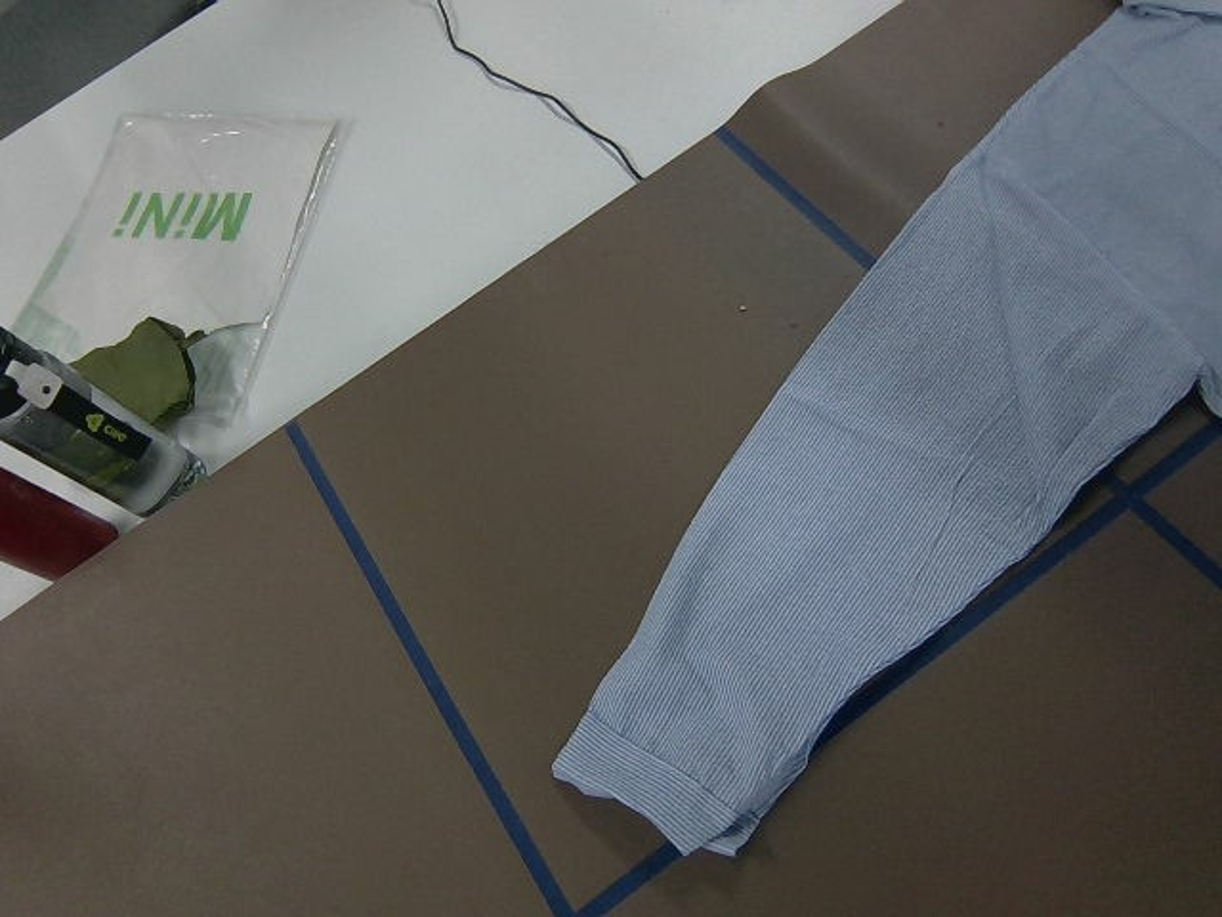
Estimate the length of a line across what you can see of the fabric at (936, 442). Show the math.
True size ≈ 18.8 cm
Opposite edges: (822, 334), (1038, 539)
Size in pixels = √((1038 - 822)² + (539 - 334)²) = 298 px
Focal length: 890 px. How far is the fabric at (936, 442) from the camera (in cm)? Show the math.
Depth = focal length · true size / size in pixels = 890 · 18.8 / 298 = 56.1 cm
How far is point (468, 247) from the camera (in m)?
0.835
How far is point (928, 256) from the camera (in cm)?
61.2
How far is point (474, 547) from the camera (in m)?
0.590
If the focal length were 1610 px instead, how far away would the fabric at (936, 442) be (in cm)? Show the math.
Depth = focal length · true size / size in pixels = 1610 · 18.8 / 298 = 101.6 cm
